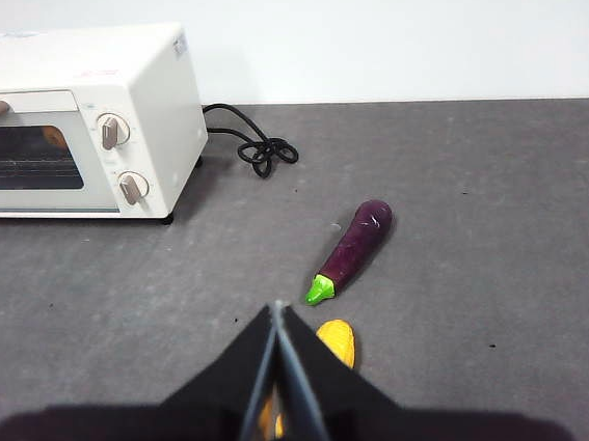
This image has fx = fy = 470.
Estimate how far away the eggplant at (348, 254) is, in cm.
54.3
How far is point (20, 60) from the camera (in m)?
0.560
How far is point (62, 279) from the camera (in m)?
0.556
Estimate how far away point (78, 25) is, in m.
0.840
